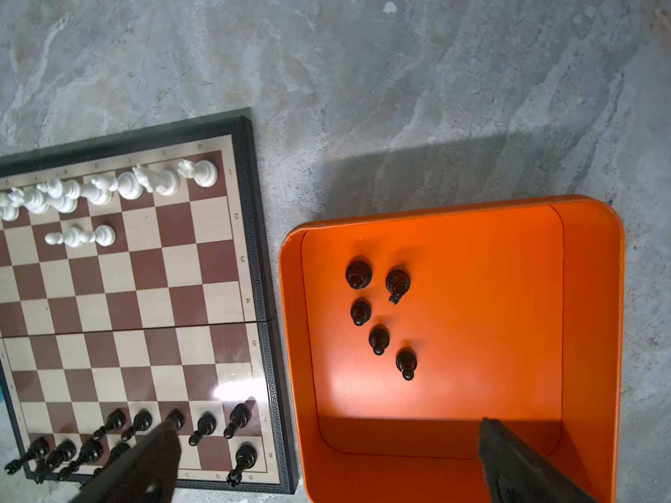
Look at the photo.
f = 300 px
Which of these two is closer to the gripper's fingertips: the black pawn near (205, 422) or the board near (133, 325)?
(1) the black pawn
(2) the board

(1) the black pawn

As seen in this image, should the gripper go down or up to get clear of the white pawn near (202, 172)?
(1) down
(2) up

(1) down

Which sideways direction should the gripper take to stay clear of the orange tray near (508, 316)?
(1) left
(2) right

(1) left

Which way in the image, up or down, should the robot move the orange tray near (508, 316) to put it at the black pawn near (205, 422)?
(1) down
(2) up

(1) down

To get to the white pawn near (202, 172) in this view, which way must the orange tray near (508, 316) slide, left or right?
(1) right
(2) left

(2) left

